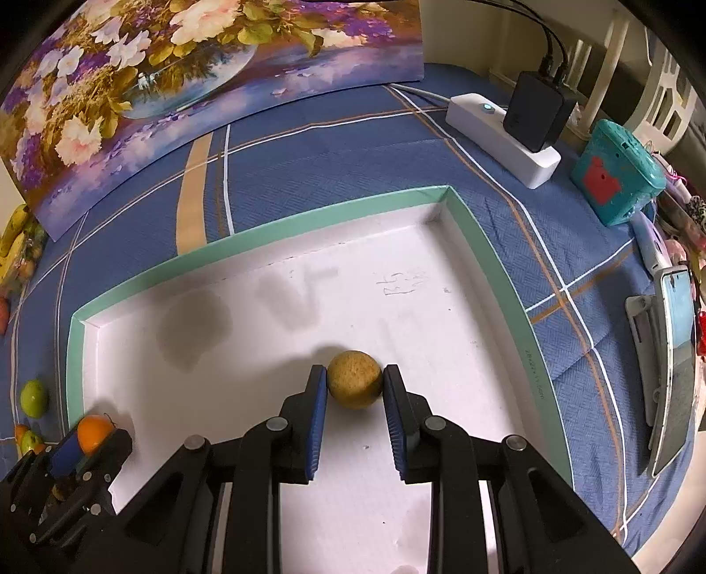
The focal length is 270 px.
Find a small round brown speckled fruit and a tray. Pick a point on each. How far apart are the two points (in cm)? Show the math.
Small round brown speckled fruit: pixel (354, 379), depth ≈ 11.0 cm
Tray: pixel (202, 343), depth ≈ 14.2 cm
Difference in the image plane ≈ 9.0 cm
Depth difference = 14.2 - 11.0 = 3.2 cm
Total distance = sqrt(difference in the image plane^2 + depth difference^2) = sqrt(9.0^2 + 3.2^2) = 9.6 cm
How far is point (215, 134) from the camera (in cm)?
23.0
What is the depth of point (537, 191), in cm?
17.8
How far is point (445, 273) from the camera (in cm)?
15.0
